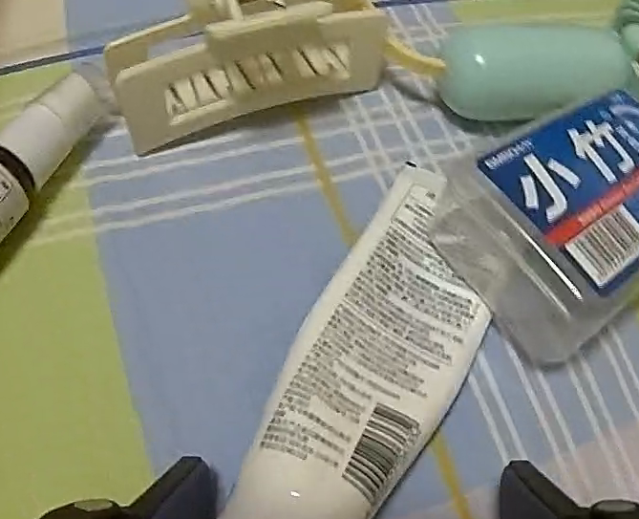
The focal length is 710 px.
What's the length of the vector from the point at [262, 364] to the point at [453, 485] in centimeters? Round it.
about 6 cm

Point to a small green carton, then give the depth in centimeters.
small green carton not found

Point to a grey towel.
not in view

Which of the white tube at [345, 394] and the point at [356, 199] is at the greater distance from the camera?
the point at [356, 199]

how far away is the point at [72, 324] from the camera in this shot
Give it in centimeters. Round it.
about 18 cm

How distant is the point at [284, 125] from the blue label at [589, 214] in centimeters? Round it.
about 10 cm

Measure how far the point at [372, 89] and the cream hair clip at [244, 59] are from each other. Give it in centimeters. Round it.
about 5 cm

